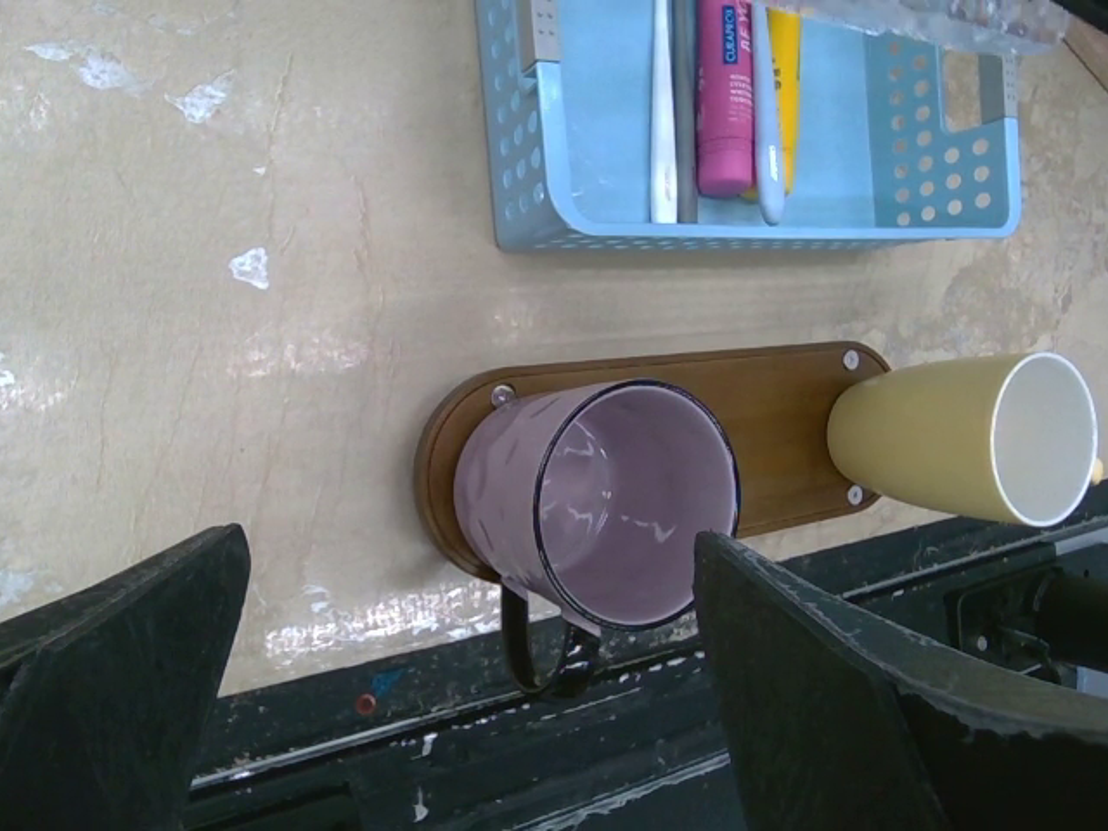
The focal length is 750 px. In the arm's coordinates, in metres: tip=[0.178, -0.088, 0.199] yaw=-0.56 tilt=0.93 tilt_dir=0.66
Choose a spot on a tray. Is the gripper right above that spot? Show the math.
Tray: at (767, 388)
Going straight down, the gripper lands at: (300, 478)
Offset right in the picture: about 0.243 m
Offset up in the picture: about 0.045 m
Picture right, in the arm's axes = (cos(yaw), sin(yaw)) = (cos(-0.56), sin(-0.56)) = (0.847, -0.531)
Picture up, in the arm's axes = (-sin(yaw), cos(yaw)) = (0.531, 0.847)
Move = offset right * picture right + offset up * picture up = 0.243 * (0.847, -0.531) + 0.045 * (0.531, 0.847) = (0.230, -0.091) m
New position = tip + move = (0.178, -0.088) + (0.230, -0.091) = (0.408, -0.179) m
Length of the move = sqrt(0.230^2 + (-0.091)^2) = 0.247 m
Lined up (within 0.02 m)? 0.247 >= 0.02, so no
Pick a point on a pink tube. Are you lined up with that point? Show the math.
Pink tube: at (726, 68)
Going straight down, the gripper lands at: (300, 478)
Offset right in the picture: about 0.209 m
Offset up in the picture: about 0.211 m
Picture right, in the arm's axes = (cos(yaw), sin(yaw)) = (cos(-0.56), sin(-0.56)) = (0.847, -0.531)
Picture up, in the arm's axes = (-sin(yaw), cos(yaw)) = (0.531, 0.847)
Move = offset right * picture right + offset up * picture up = 0.209 * (0.847, -0.531) + 0.211 * (0.531, 0.847) = (0.289, 0.068) m
New position = tip + move = (0.178, -0.088) + (0.289, 0.068) = (0.467, -0.020) m
Length of the move = sqrt(0.289^2 + 0.068^2) = 0.297 m
Lined up (within 0.02 m)? 0.297 >= 0.02, so no
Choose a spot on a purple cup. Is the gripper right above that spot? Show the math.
Purple cup: at (594, 475)
Going straight down, the gripper lands at: (300, 478)
Offset right in the picture: about 0.125 m
Offset up in the picture: about 0.002 m
Picture right, in the arm's axes = (cos(yaw), sin(yaw)) = (cos(-0.56), sin(-0.56)) = (0.847, -0.531)
Picture up, in the arm's axes = (-sin(yaw), cos(yaw)) = (0.531, 0.847)
Move = offset right * picture right + offset up * picture up = 0.125 * (0.847, -0.531) + 0.002 * (0.531, 0.847) = (0.107, -0.065) m
New position = tip + move = (0.178, -0.088) + (0.107, -0.065) = (0.285, -0.153) m
Length of the move = sqrt(0.107^2 + (-0.065)^2) = 0.125 m
Lined up (within 0.02 m)? 0.125 >= 0.02, so no
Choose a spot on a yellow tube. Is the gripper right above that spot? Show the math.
Yellow tube: at (783, 42)
Going straight down, the gripper lands at: (300, 478)
Offset right in the picture: about 0.242 m
Offset up in the picture: about 0.230 m
Picture right, in the arm's axes = (cos(yaw), sin(yaw)) = (cos(-0.56), sin(-0.56)) = (0.847, -0.531)
Picture up, in the arm's axes = (-sin(yaw), cos(yaw)) = (0.531, 0.847)
Move = offset right * picture right + offset up * picture up = 0.242 * (0.847, -0.531) + 0.230 * (0.531, 0.847) = (0.327, 0.066) m
New position = tip + move = (0.178, -0.088) + (0.327, 0.066) = (0.505, -0.022) m
Length of the move = sqrt(0.327^2 + 0.066^2) = 0.334 m
Lined up (within 0.02 m)? 0.334 >= 0.02, so no
